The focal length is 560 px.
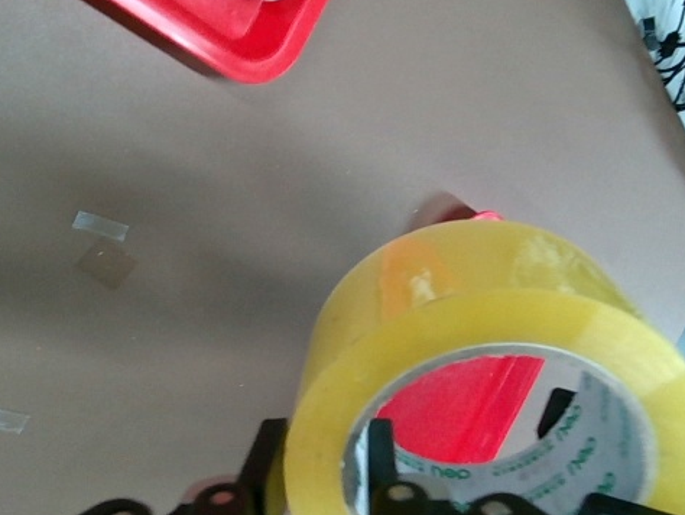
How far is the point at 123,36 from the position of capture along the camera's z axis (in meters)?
0.312

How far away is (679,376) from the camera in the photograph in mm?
125

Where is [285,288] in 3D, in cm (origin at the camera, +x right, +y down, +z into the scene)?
(-4.4, 2.4, 44.2)

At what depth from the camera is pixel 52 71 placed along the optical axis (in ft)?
0.978

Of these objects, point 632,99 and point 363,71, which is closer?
point 363,71

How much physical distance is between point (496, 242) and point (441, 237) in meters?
0.015

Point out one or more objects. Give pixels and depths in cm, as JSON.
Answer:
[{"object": "core", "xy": [455, 414], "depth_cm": 64.0}]

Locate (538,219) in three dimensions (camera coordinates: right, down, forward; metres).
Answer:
(0.220, -0.043, 0.620)

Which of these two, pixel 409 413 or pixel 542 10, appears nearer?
pixel 542 10

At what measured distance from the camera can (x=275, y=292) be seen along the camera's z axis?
0.438 metres

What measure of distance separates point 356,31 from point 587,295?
330 mm

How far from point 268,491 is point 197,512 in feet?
0.070

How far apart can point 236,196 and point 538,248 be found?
0.282 m

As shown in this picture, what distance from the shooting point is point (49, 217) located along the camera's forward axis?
1.063ft

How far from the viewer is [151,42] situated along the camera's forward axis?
0.321 metres

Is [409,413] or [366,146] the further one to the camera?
[409,413]

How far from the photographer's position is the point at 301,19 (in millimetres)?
341

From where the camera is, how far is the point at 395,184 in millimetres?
474
